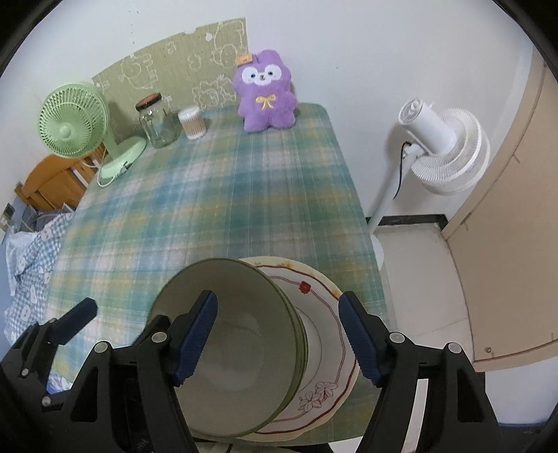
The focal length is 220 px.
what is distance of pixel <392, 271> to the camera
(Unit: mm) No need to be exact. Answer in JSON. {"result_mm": 991}
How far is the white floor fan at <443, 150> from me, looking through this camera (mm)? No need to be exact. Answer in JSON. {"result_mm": 410}
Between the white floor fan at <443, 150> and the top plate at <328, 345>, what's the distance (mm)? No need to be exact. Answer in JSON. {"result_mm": 562}
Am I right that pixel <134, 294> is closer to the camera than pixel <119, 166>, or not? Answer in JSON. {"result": true}
